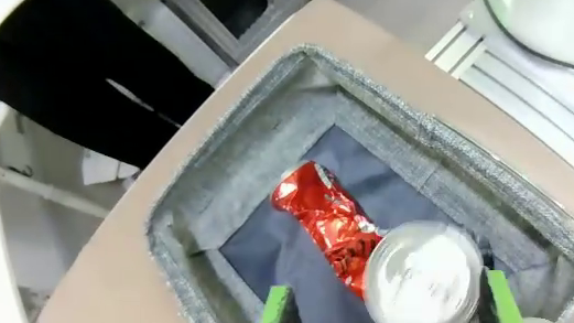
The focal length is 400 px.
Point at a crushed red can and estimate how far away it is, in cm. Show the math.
Pixel: (310, 193)
Endpoints: (316, 243), (358, 205)
Apparent size = sqrt((358 - 316)**2 + (243 - 205)**2) = 57 px
Real size ~ 4.4 cm
Depth = focal length * real size / apparent size = 400 * 4.4 / 57 = 30.9 cm
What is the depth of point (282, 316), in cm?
12.9
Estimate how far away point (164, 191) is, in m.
0.325
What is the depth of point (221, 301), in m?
0.322
